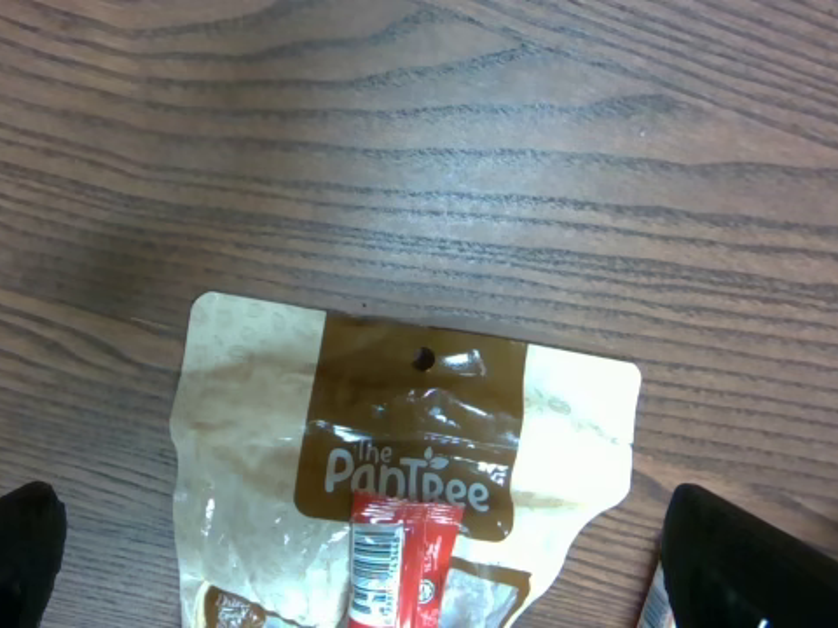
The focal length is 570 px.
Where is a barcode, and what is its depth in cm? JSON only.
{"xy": [376, 539], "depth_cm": 17.2}
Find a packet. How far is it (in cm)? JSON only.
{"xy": [337, 403], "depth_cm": 18.1}
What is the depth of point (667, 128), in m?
0.185
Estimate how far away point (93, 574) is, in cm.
20.5
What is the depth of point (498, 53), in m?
0.177
